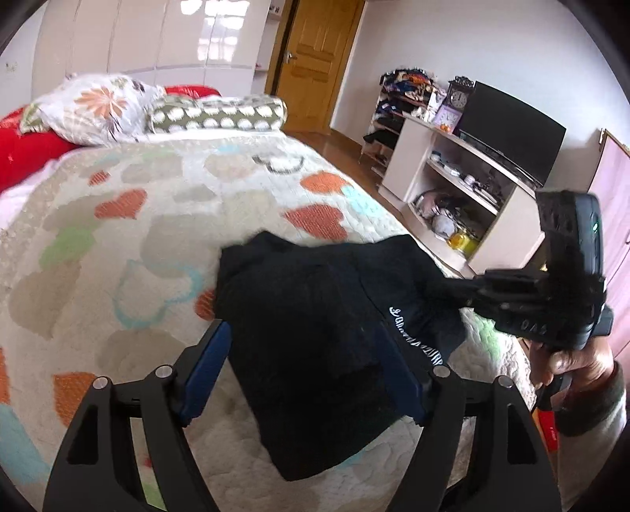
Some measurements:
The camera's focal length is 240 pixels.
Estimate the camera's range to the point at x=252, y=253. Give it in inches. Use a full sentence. The distance between the lens and the point at x=252, y=253 is 8.6 in.
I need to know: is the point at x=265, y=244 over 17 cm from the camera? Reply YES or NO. YES
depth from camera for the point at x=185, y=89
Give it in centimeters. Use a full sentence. The point at x=185, y=89 has a depth from the camera of 83.9 cm.
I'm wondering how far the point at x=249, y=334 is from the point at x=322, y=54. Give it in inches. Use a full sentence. The Euclidean distance from the point at x=322, y=54 to the point at x=249, y=334 measures 124.4 in.
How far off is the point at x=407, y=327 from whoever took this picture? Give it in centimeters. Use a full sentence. Seen from the camera, the point at x=407, y=327 lies at a depth of 16.8 cm.
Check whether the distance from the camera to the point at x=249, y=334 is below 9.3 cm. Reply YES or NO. NO
